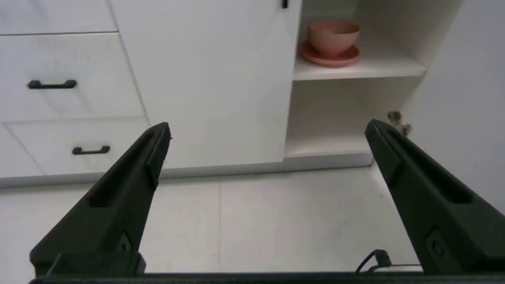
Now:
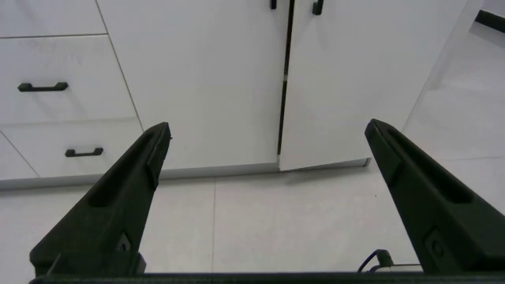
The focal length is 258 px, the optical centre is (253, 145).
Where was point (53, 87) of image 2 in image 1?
[62, 84]
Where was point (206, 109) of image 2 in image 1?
[214, 108]
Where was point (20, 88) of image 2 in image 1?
[29, 85]
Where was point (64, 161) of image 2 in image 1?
[70, 159]
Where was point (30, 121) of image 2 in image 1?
[37, 119]
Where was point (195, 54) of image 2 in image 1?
[205, 52]
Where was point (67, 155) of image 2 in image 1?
[74, 152]
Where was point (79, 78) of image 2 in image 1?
[87, 76]
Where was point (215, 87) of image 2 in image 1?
[223, 86]
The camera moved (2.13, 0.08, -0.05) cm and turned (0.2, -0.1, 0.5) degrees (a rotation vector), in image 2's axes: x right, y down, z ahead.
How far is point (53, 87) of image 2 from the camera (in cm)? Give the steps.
Match in image 1: (62, 84)
Lens distortion: small
With the camera's turn undone = (62, 84) rotated by (-0.2, 0.1, -0.5) degrees = (62, 87)
Parallax in x = 62 - 53 = 9 px, too small to triangulate
Depth ≈ 59.1 cm
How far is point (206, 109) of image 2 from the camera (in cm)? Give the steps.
Match in image 1: (214, 108)
Lens distortion: small
With the camera's turn undone = (214, 108) rotated by (-0.2, 0.1, -0.5) degrees = (214, 109)
Parallax in x = 214 - 206 = 8 px, too small to triangulate
Depth ≈ 67.5 cm
